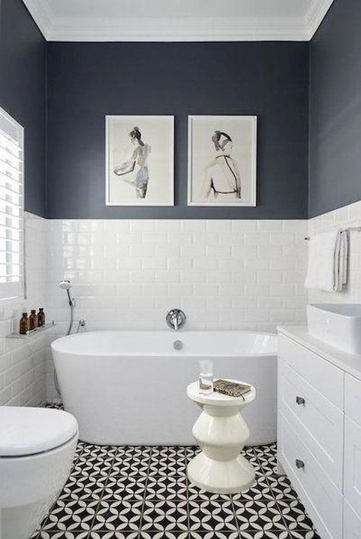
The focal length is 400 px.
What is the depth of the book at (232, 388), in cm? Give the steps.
Edge pixels: (213, 383), (250, 391)
Actual size ≈ 22.8 cm
Size in pixels = √((250 - 213)² + (391 - 383)²) = 38 px
Depth = focal length · actual size / size in pixels = 400 · 22.8 / 38 = 240.0 cm
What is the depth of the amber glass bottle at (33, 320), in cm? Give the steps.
Edge pixels: (33, 309), (33, 330)
Actual size ≈ 14.9 cm
Size in pixels = 330 - 309 = 21 px
Depth = focal length · actual size / size in pixels = 400 · 14.9 / 21 = 283.8 cm
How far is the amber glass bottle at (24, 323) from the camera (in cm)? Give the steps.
Edge pixels: (24, 312), (23, 335)
Actual size ≈ 15.9 cm
Size in pixels = √((24 - 23)² + (335 - 312)²) = 23 px
Depth = focal length · actual size / size in pixels = 400 · 15.9 / 23 = 276.5 cm
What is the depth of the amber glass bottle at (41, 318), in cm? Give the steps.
Edge pixels: (41, 307), (41, 327)
Actual size ≈ 15.0 cm
Size in pixels = 327 - 307 = 20 px
Depth = focal length · actual size / size in pixels = 400 · 15.0 / 20 = 300.0 cm
